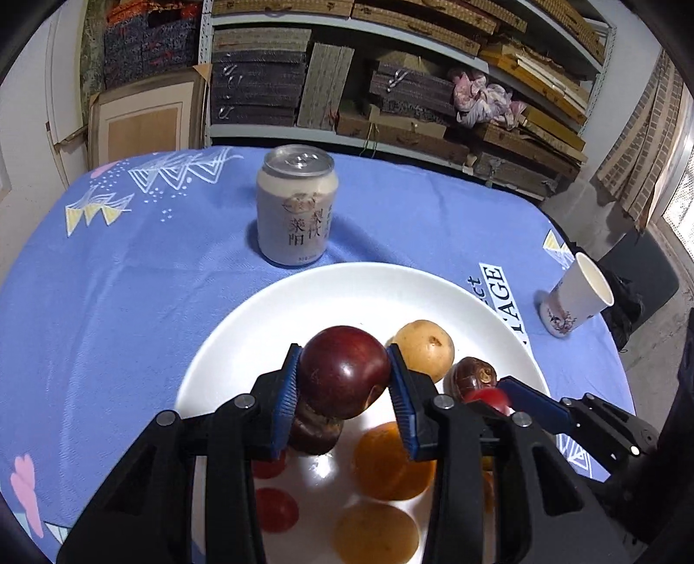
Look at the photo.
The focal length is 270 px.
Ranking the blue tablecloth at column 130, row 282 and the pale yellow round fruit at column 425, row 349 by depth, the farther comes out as the blue tablecloth.
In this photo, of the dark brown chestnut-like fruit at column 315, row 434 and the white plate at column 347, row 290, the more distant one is the white plate.
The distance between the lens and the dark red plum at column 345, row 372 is 3.6 inches.
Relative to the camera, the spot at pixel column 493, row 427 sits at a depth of 2.6 inches.
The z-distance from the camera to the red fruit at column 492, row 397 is 4.9 inches.
